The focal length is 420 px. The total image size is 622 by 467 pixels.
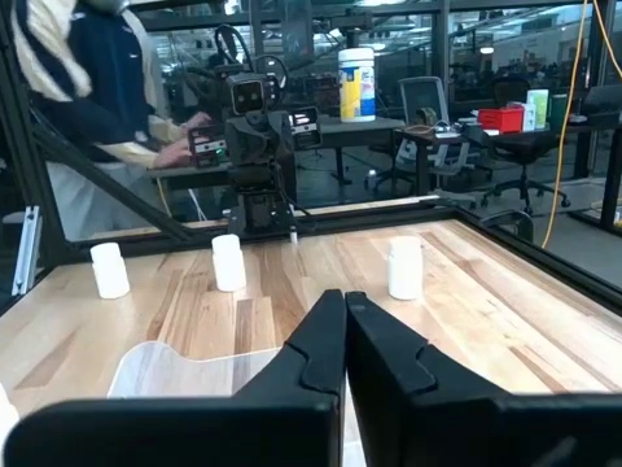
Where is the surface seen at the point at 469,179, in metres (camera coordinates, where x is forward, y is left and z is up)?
(3.566, -1.347, 0.457)

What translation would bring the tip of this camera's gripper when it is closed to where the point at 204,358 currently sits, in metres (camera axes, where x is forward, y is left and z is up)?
(0.320, 0.120, -0.110)

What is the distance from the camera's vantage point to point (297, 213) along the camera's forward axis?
85.5cm

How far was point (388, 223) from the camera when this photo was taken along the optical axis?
0.809 meters

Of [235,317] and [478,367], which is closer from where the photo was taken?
[478,367]

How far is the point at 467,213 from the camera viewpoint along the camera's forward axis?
31.19 inches

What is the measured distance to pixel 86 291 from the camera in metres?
0.630

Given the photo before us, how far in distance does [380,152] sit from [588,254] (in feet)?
5.629

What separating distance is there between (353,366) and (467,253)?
0.597m

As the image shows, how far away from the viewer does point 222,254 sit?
57.2 centimetres

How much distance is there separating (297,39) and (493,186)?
2.631 meters

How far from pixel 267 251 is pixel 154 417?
0.695m

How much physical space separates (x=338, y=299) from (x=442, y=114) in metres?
3.508

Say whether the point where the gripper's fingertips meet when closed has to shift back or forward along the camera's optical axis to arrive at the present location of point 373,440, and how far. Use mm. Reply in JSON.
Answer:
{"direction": "back", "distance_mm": 33}

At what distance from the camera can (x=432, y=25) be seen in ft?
11.571

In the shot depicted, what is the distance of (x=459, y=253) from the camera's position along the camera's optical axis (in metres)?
0.642

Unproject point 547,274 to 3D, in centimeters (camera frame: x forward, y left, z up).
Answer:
(55.0, -31.1, -5.4)

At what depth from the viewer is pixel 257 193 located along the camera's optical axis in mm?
750

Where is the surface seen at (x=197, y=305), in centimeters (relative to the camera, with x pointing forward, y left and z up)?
(54.9, 14.9, -9.4)

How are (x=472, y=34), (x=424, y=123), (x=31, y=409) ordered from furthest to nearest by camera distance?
(x=472, y=34), (x=424, y=123), (x=31, y=409)

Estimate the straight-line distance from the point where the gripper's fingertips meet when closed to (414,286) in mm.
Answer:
426

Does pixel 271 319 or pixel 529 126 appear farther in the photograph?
pixel 529 126

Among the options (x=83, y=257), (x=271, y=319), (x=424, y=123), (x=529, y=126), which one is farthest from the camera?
(x=424, y=123)

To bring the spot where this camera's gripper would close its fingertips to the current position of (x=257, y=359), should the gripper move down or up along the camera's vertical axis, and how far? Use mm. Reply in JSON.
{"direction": "down", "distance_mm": 82}

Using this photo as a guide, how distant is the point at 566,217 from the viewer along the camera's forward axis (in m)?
3.285

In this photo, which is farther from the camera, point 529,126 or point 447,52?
point 447,52

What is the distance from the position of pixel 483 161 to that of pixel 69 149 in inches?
133.23
